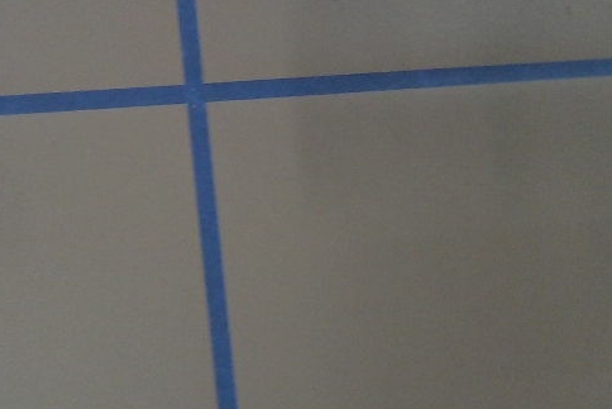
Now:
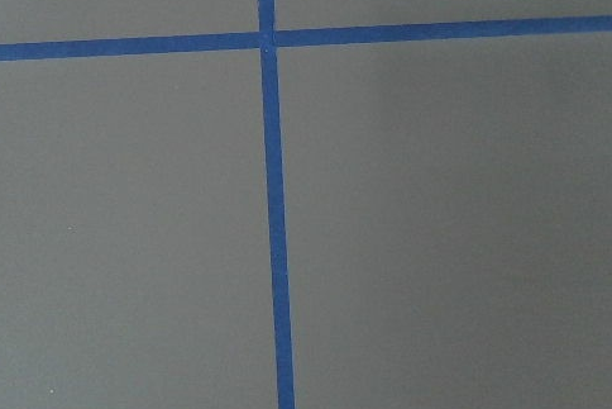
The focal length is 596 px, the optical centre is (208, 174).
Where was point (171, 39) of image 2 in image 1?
[85, 96]
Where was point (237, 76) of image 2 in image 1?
[161, 135]
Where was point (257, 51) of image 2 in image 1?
[183, 106]
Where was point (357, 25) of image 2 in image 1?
[293, 75]
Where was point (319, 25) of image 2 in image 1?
[251, 76]
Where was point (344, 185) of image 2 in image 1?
[287, 255]
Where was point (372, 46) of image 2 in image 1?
[311, 97]
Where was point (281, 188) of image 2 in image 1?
[216, 260]
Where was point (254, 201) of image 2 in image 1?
[186, 278]
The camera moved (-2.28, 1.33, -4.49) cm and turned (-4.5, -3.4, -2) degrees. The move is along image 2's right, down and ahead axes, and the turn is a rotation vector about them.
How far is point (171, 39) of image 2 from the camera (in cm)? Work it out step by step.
Same point in image 1: (85, 96)
Lens distortion: small
Without the rotation = (85, 96) rotated by (4.5, 3.4, 2) degrees = (124, 45)
Disparity in x = 124 - 171 = -47 px
Pixels from centre = 124 - 208 = -84 px
Depth = (focal length * move right - pixels from centre * move ahead) / disparity = (596 * (-2.28) - (-84) * (-4.49)) / (-47) = (-1358.88 - 377.16) / (-47) = -1736.04 / (-47) = 36.9 cm
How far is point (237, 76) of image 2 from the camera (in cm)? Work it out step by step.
Same point in image 1: (161, 135)
Lens distortion: small
Without the rotation = (161, 135) rotated by (4.5, 3.4, 2) degrees = (198, 87)
Disparity in x = 198 - 237 = -39 px
Pixels from centre = 198 - 208 = -10 px
Depth = (focal length * move right - pixels from centre * move ahead) / disparity = (596 * (-2.28) - (-10) * (-4.49)) / (-39) = (-1358.88 - 44.9) / (-39) = -1403.78 / (-39) = 36.0 cm
